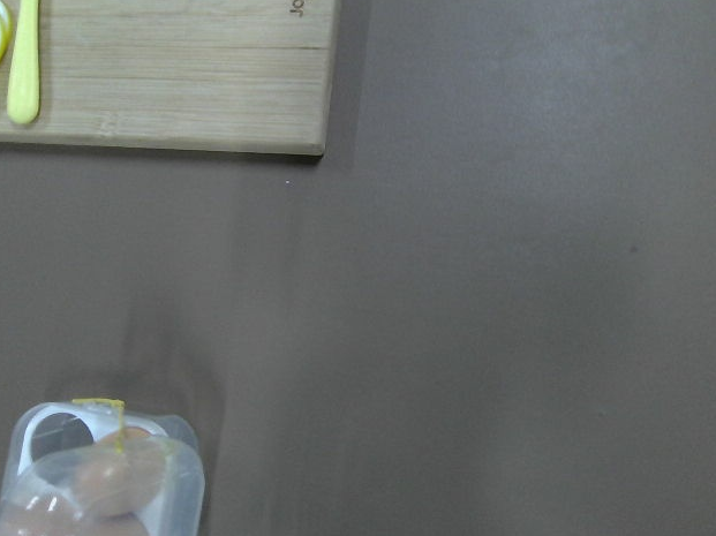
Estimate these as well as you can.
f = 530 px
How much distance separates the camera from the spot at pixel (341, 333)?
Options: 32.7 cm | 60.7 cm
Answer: 32.7 cm
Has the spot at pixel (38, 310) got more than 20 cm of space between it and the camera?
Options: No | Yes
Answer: Yes
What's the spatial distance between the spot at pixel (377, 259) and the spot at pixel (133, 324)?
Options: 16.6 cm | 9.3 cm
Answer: 16.6 cm
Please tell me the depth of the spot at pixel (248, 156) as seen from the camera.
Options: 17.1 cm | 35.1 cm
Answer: 35.1 cm
